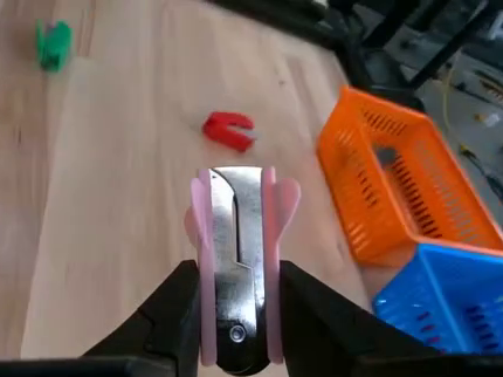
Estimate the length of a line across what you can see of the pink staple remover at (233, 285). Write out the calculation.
Physical size: about 5.3 cm
Opposite edges: (225, 369), (246, 168)
Apparent size = sqrt((246 - 225)^2 + (369 - 168)^2) = 202 px
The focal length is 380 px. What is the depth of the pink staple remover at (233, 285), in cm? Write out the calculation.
Distance from the camera = focal length * physical size / apparent size = 380 * 5.3 / 202 = 10.0 cm
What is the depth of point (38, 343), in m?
0.171
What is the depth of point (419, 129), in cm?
36.1
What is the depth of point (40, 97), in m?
0.253
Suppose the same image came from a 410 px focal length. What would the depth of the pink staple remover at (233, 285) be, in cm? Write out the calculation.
Distance from the camera = focal length * physical size / apparent size = 410 * 5.3 / 202 = 10.8 cm
